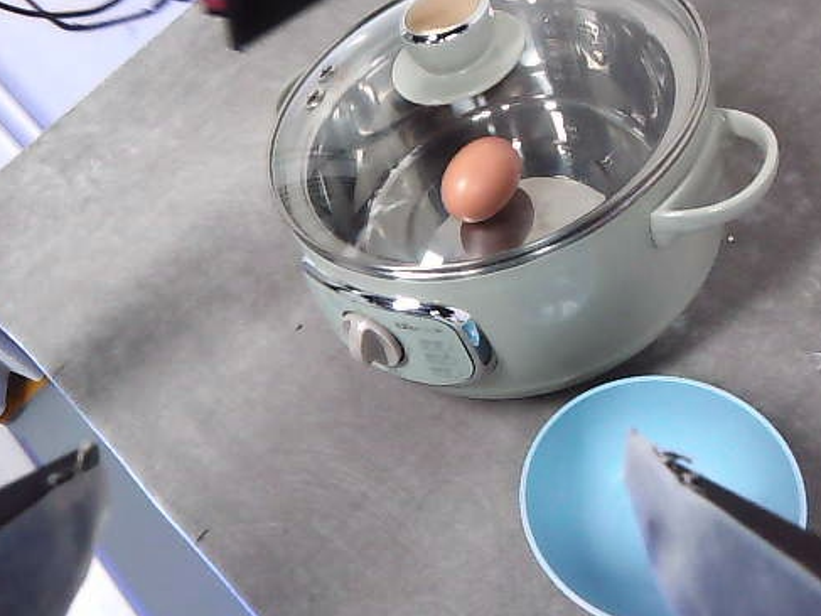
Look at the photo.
1. The knob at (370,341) or the lid: which is more compact in the real world?
knob
2. In the wrist camera image, does the knob need to be moved right or left to be at the lid?
right
3. In this photo, with respect to the knob, does the plate at (580,522) appear left or right?
right
4. is a 0.1 m opening between the fingers too small for the brown egg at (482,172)?
no
